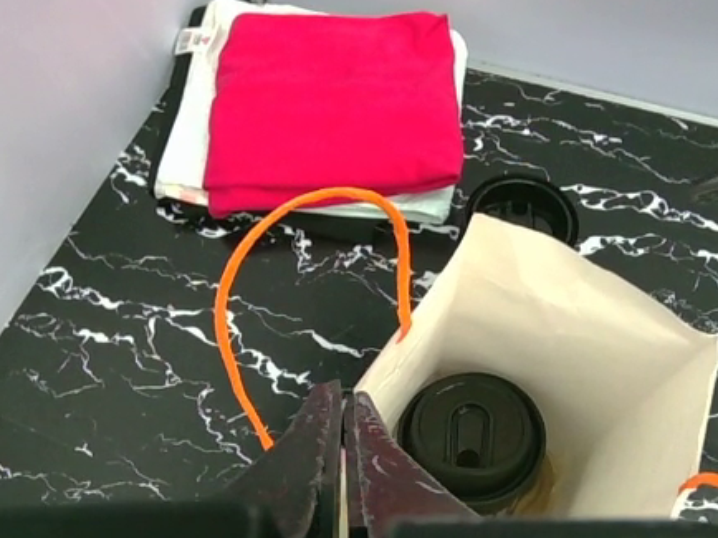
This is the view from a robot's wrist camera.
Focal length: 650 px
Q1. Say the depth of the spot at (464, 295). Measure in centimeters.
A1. Estimated at 33.0 cm.

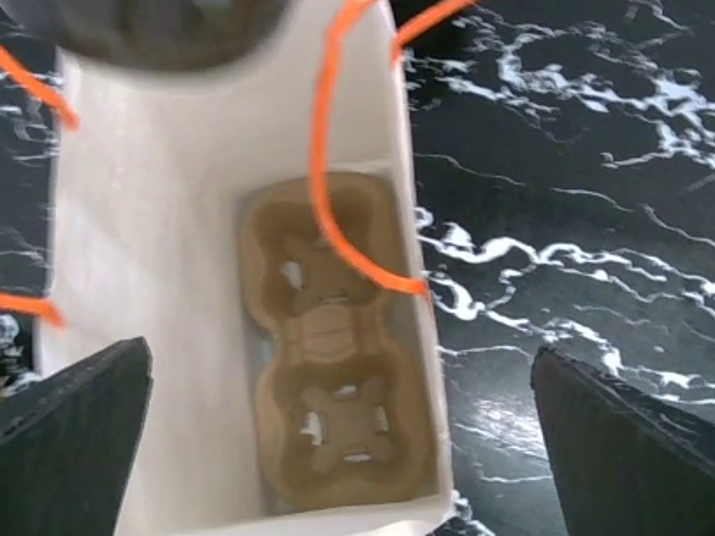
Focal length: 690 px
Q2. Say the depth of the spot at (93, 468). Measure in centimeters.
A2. Estimated at 11.8 cm.

